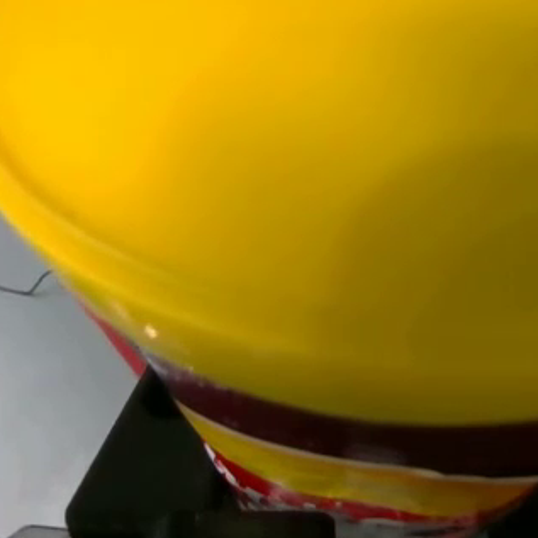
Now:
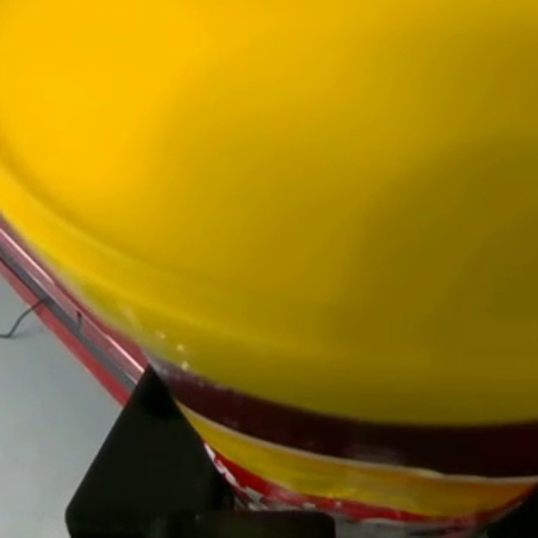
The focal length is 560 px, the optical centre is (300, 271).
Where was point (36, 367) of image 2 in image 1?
[54, 327]
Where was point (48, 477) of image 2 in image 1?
[59, 437]
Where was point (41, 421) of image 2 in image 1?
[56, 382]
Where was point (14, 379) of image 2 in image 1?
[32, 337]
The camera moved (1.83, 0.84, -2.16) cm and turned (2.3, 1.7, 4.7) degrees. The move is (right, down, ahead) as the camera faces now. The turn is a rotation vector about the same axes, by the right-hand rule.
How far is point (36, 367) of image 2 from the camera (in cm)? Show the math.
In image 1: (54, 327)
Lens distortion: small
Corrected for the turn = (54, 327) rotated by (-2.3, -1.7, -4.7) degrees = (39, 372)
Parallax in y = 372 − 367 = 5 px, too small to triangulate
Estimated depth ≈ 133.4 cm
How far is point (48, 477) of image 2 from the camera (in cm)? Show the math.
In image 1: (59, 437)
Lens distortion: small
Corrected for the turn = (59, 437) rotated by (-2.3, -1.7, -4.7) degrees = (51, 485)
Parallax in y = 485 − 477 = 8 px, too small to triangulate
Estimated depth ≈ 120.2 cm
